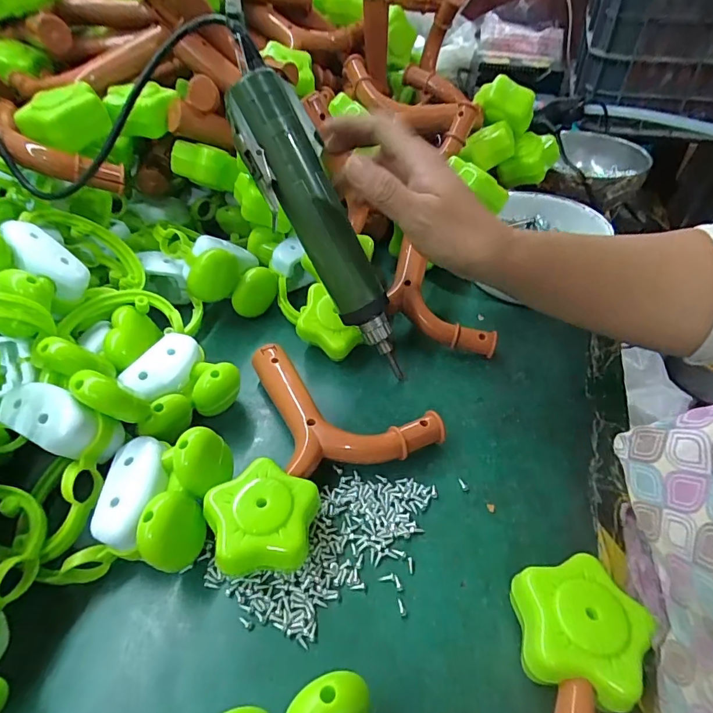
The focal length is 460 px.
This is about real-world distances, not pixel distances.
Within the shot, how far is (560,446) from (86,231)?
431 mm

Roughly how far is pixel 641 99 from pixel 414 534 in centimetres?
60.8

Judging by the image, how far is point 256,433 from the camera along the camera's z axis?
1.184ft

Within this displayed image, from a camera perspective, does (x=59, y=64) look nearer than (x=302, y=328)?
No

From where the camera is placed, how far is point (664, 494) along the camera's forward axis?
0.625ft

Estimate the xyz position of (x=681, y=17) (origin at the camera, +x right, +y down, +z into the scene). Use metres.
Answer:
(0.364, -0.379, 0.510)

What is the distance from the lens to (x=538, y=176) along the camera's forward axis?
514 millimetres

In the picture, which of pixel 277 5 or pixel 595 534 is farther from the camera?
pixel 277 5

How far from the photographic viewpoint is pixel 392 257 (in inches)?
19.75

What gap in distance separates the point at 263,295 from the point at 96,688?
31.0 centimetres

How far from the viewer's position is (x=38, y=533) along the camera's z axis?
258 millimetres

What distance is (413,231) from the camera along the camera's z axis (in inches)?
11.95

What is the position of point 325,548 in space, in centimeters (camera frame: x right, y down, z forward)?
(-2.0, 12.3, 29.2)

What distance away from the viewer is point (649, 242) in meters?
0.341

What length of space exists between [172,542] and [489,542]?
197 mm

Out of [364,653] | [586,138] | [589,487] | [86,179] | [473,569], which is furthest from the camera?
[586,138]

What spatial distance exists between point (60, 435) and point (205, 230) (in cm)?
32.0

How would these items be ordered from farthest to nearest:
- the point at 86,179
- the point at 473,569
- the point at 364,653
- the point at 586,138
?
the point at 586,138, the point at 86,179, the point at 473,569, the point at 364,653

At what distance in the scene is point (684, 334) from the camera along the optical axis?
1.141 feet

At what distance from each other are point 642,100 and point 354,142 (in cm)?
46.2

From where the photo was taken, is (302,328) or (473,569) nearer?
(473,569)

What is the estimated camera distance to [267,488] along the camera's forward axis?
0.912 ft

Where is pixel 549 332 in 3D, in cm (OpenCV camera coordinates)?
(18.4, -2.2, 43.5)
